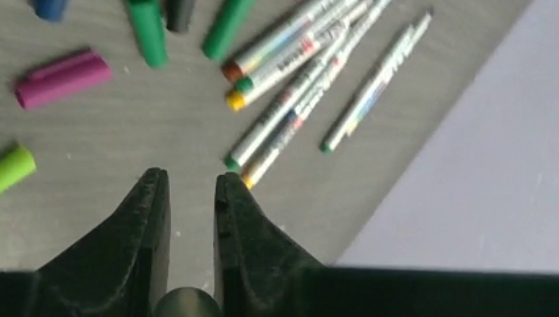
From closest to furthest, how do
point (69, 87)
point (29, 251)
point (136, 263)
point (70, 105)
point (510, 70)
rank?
point (136, 263) → point (69, 87) → point (70, 105) → point (29, 251) → point (510, 70)

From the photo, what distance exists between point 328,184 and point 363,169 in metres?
0.072

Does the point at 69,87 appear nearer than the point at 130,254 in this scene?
No

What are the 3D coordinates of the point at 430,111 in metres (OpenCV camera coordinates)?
(0.175, -0.057, 0.701)

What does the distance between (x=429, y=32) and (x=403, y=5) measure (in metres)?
0.087

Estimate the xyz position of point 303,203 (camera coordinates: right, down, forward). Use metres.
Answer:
(0.021, 0.043, 0.578)

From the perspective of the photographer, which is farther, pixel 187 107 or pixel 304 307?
pixel 187 107

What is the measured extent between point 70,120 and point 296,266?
0.202 m

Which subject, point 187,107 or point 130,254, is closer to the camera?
point 130,254

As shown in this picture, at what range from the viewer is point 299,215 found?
1.944 feet

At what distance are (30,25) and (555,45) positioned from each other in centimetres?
67.2

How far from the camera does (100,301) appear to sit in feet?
0.215

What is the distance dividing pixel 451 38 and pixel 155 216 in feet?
1.740

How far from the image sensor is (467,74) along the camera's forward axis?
714mm

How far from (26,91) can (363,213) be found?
0.606m

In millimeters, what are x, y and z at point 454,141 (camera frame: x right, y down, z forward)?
(224, -24, 782)

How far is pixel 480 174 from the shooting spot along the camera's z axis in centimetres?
77.1

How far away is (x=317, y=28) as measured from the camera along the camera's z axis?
357 mm

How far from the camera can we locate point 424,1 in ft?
1.563

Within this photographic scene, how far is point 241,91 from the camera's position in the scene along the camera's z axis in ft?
1.116

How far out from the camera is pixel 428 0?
480mm

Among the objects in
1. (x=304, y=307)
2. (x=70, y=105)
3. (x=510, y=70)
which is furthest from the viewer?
(x=510, y=70)

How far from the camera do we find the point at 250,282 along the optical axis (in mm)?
78
